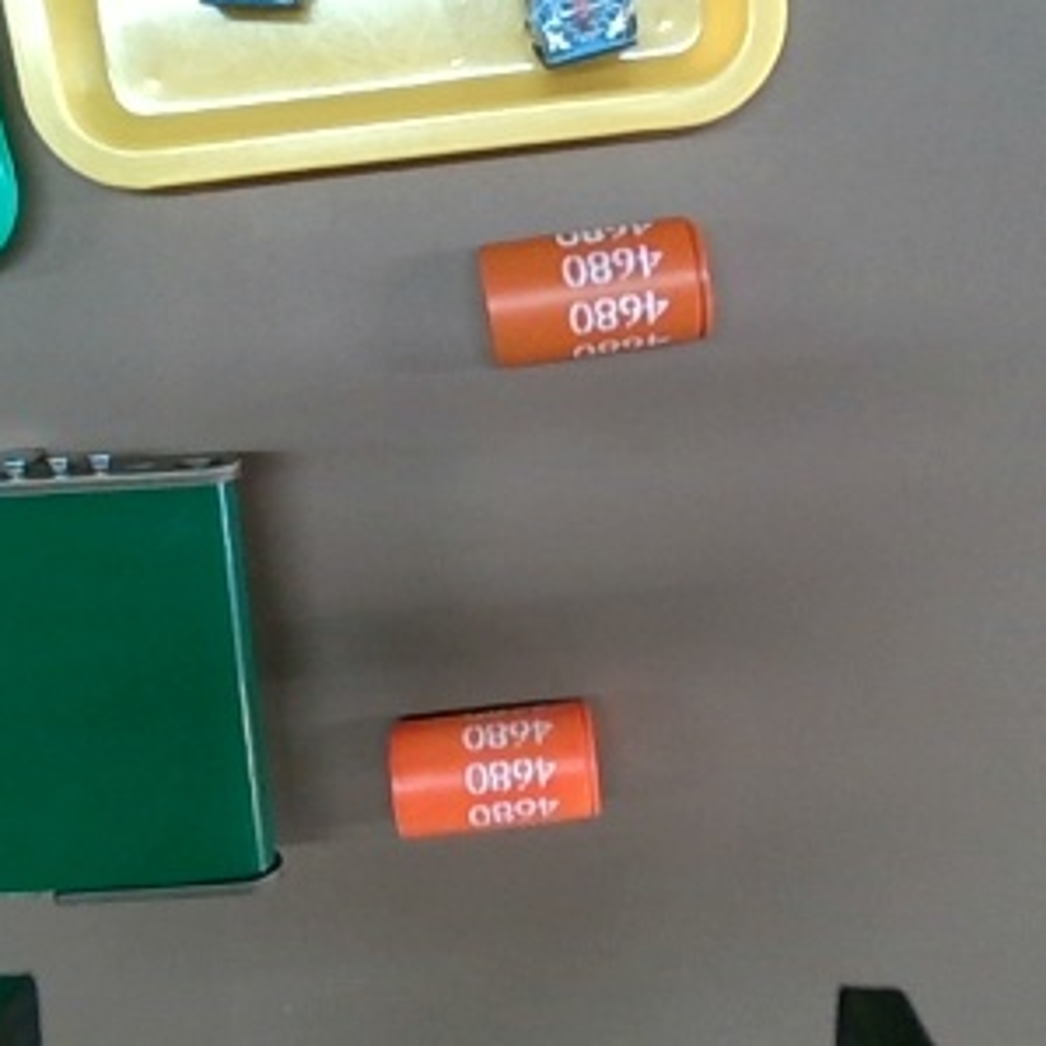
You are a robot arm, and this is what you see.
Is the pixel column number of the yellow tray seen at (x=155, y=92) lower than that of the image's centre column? yes
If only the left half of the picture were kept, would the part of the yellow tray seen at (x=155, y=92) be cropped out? no
